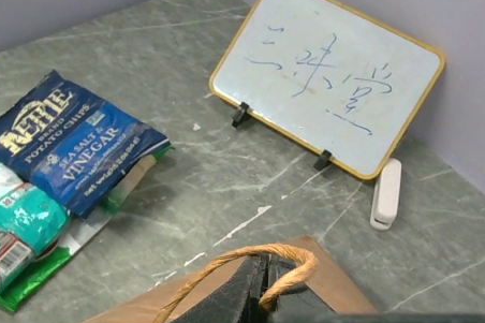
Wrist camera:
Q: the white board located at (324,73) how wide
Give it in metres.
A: Around 0.207 metres, I'd say.
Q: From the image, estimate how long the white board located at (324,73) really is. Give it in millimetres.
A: around 295 millimetres
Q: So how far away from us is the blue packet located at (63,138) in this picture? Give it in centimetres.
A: Somewhere near 54.1 centimetres.
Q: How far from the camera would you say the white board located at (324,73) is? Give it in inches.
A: Estimated at 24.5 inches.
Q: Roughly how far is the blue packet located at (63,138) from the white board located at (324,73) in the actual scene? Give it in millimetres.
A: It comes to 369 millimetres.
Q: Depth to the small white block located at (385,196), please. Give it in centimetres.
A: It's about 57.1 centimetres away.
